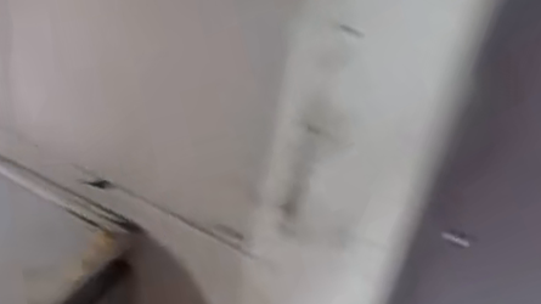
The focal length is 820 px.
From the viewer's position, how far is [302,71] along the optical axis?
0.659 m

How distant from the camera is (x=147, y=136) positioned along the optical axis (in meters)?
0.962

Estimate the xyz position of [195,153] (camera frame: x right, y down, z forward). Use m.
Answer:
(-0.085, 0.002, 0.926)

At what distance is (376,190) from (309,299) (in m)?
0.169

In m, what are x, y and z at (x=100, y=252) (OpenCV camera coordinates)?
(-0.166, 0.098, 0.790)

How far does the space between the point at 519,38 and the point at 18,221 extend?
1.839 ft

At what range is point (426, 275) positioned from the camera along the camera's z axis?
54.7 cm

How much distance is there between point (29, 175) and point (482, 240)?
54.0 centimetres

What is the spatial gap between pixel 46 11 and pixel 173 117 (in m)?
0.203

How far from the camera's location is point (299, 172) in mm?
714

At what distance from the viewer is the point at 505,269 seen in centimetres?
54.0

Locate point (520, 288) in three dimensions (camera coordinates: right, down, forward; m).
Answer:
(0.154, 0.087, 0.549)

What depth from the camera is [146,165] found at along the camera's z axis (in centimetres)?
98.1

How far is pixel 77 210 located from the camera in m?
0.837

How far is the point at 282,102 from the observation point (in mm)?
694

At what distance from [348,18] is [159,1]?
0.816 ft

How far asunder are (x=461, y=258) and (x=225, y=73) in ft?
1.238

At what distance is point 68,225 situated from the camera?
0.826 metres
